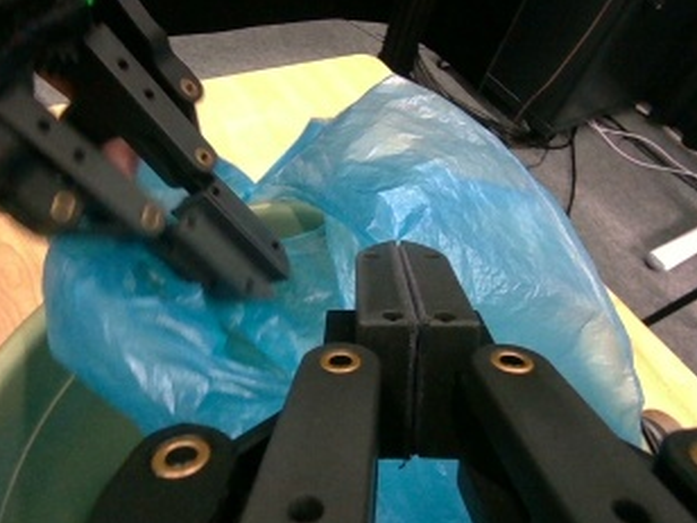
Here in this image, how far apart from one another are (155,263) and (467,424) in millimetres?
109

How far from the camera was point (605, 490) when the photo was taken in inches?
1.90

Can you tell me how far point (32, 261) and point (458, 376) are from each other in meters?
0.397

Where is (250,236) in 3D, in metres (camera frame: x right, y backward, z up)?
(-0.031, -0.154, 0.008)

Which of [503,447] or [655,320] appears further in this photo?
[655,320]

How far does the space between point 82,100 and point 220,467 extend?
13.0 cm

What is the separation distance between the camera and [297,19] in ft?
4.901

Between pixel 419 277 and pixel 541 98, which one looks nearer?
pixel 419 277

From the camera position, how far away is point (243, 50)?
4.601 feet

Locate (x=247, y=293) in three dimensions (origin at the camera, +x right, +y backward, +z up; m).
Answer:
(-0.032, -0.154, -0.010)

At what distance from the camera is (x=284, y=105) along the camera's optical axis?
0.561 m

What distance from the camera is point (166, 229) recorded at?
5.52 inches

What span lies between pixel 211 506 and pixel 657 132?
231.0 centimetres

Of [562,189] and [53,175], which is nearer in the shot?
[53,175]

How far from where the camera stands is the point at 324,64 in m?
0.631

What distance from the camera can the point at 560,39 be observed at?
1356mm

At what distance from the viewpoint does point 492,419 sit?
2.47 inches

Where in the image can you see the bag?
(455,161)
